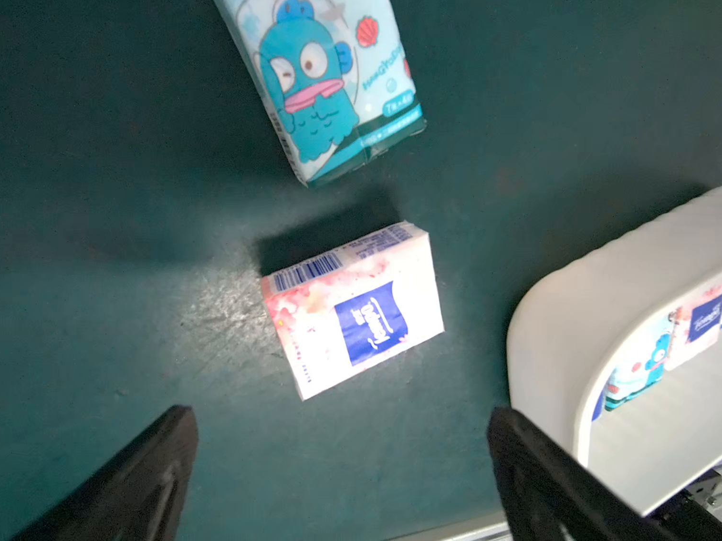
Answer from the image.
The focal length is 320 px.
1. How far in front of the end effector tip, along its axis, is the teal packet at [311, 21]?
53 millimetres
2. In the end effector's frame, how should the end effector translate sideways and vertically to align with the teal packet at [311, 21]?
10 millimetres to the left, 101 millimetres up
